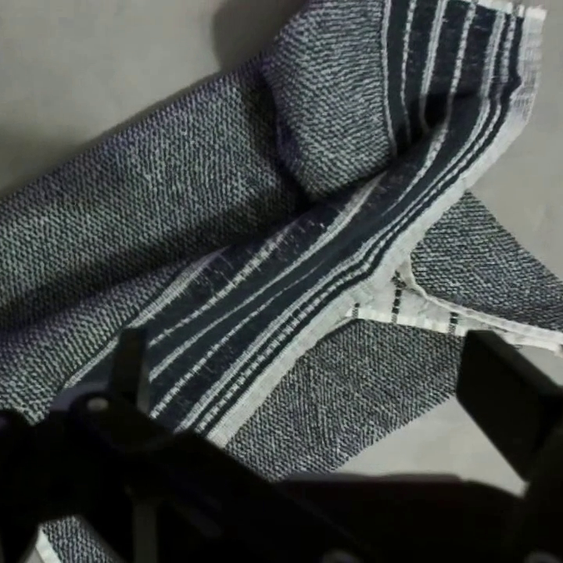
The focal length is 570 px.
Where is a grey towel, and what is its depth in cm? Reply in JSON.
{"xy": [267, 227], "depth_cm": 33.8}
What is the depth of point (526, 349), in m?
0.412
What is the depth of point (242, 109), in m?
0.333
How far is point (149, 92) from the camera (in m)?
0.329
